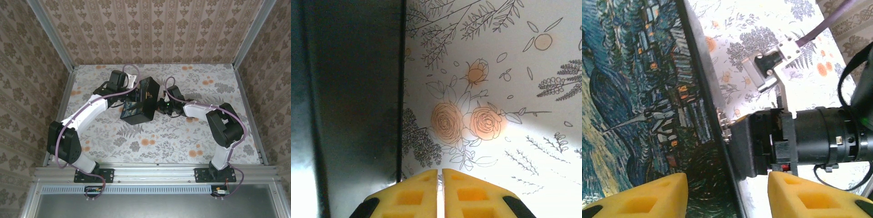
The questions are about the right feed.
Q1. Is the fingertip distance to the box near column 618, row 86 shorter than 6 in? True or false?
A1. true

